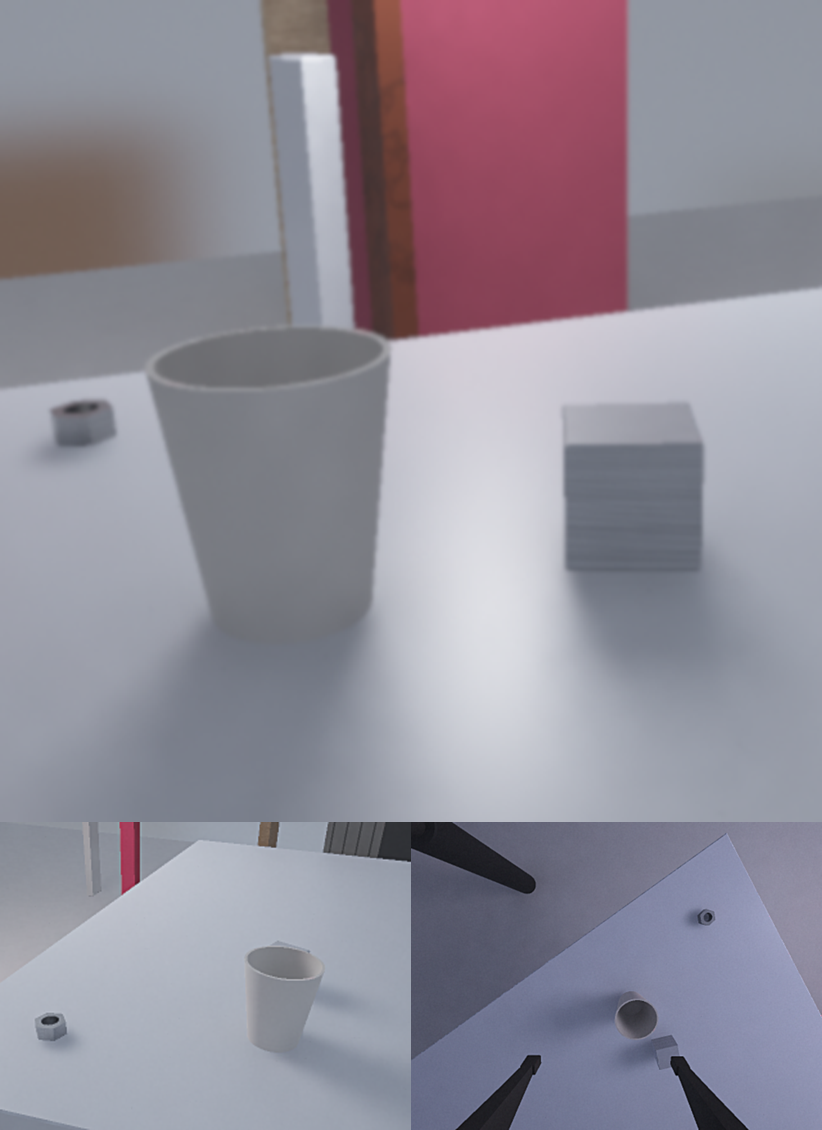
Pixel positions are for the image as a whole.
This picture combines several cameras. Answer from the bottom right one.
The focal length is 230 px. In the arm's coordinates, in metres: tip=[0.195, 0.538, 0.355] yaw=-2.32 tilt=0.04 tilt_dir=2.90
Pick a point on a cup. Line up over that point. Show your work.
Cup: at (635, 1016)
Going straight down, the gripper lands at: (605, 969)
Error right in the image: about 0.074 m
Error up in the image: about -0.112 m
Image right, in the arm's axes = (cos(yaw), sin(yaw)) = (cos(-2.32), sin(-2.32)) = (-0.681, -0.732)
Image up, in the arm's axes = (-sin(yaw), cos(yaw)) = (0.732, -0.681)
Move = error right * image right + error up * image up = 0.074 * (-0.681, -0.732) + (-0.112) * (0.732, -0.681) = (-0.132, 0.022) m
Target = tip + move = (0.195, 0.538) + (-0.132, 0.022) = (0.063, 0.560) m
Length of the move = sqrt((-0.132)^2 + 0.022^2) = 0.134 m
Lined up before moving (within 0.02 m)? 0.134 >= 0.02, so no
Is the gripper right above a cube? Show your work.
Cube: at (665, 1051)
Going straight down, the gripper lands at: (605, 969)
Error right in the image: about 0.142 m
Error up in the image: about -0.181 m
Image right, in the arm's axes = (cos(yaw), sin(yaw)) = (cos(-2.32), sin(-2.32)) = (-0.681, -0.732)
Image up, in the arm's axes = (-sin(yaw), cos(yaw)) = (0.732, -0.681)
Move = error right * image right + error up * image up = 0.142 * (-0.681, -0.732) + (-0.181) * (0.732, -0.681) = (-0.229, 0.019) m
Target = tip + move = (0.195, 0.538) + (-0.229, 0.019) = (-0.034, 0.557) m
Length of the move = sqrt((-0.229)^2 + 0.019^2) = 0.230 m
Lined up (within 0.02 m)? 0.230 >= 0.02, so no
